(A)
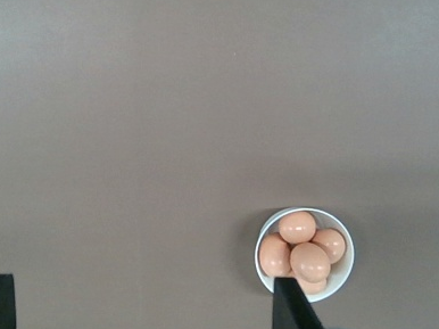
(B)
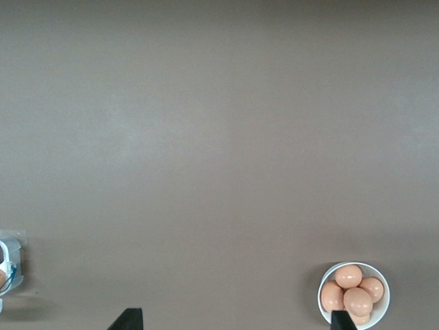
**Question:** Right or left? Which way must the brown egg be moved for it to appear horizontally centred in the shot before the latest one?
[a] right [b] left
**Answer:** b

